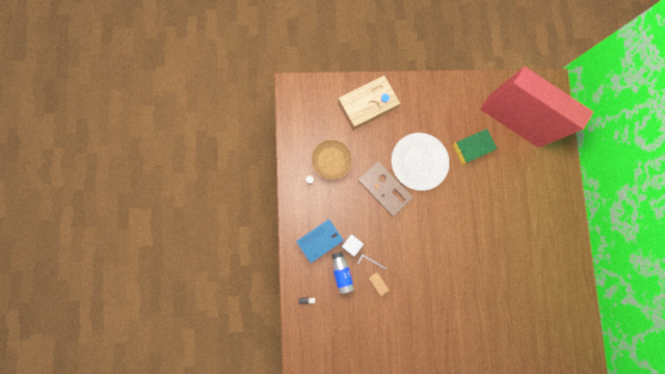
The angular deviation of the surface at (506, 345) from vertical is 90 deg.
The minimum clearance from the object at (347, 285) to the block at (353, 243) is 1.0 cm.
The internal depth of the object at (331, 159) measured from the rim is 2.4 cm.
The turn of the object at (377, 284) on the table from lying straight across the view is 56 deg.
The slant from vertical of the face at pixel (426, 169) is 89 deg.
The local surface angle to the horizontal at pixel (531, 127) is 90 deg.
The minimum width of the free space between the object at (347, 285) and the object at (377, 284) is 4.6 cm.
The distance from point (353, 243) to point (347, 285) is 10.8 cm.
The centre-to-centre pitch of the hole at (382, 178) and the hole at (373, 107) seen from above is 19.6 cm.
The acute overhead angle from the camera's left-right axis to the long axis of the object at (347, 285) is 75 deg.
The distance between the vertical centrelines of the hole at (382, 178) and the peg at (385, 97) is 21.9 cm.
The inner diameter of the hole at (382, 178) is 2.2 cm.
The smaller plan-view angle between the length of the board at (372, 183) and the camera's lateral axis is 47 deg.
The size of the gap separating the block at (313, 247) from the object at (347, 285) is 1.2 cm.
